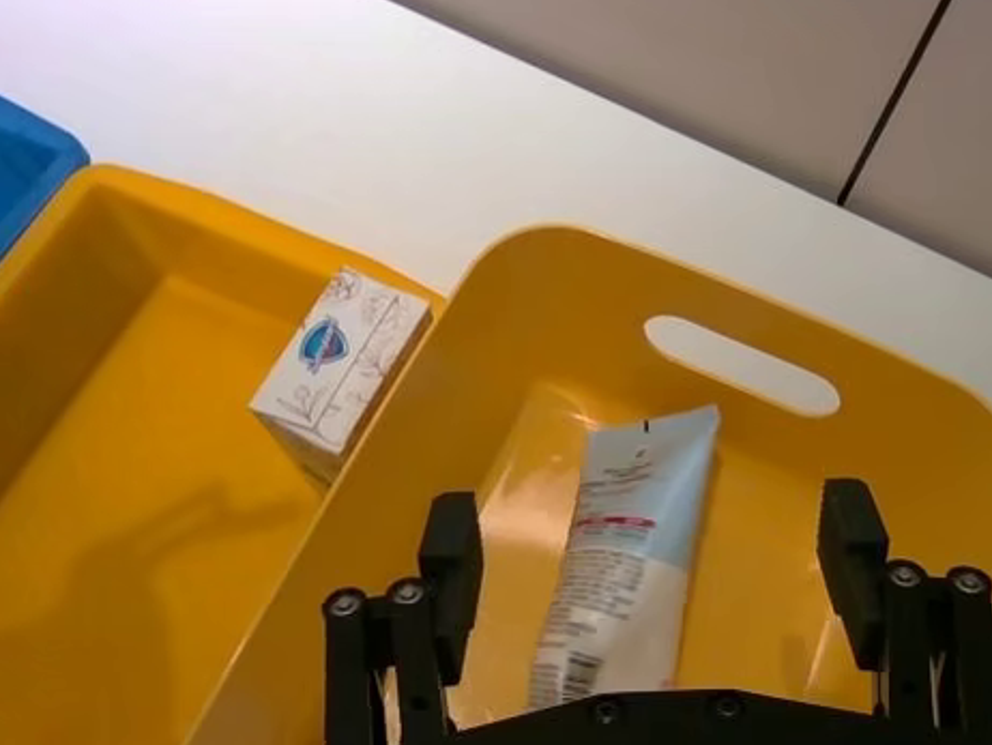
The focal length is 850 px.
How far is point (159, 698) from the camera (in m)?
0.336
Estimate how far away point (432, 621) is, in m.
0.152
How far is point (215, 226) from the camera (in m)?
0.333
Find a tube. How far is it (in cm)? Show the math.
Location: (625, 563)
Opposite edges: (565, 546), (689, 571)
Apparent size = sqrt((689 - 565)**2 + (571 - 546)**2) = 126 px
True size ~ 5.2 cm
Depth = focal length * true size / apparent size = 850 * 5.2 / 126 = 35.1 cm
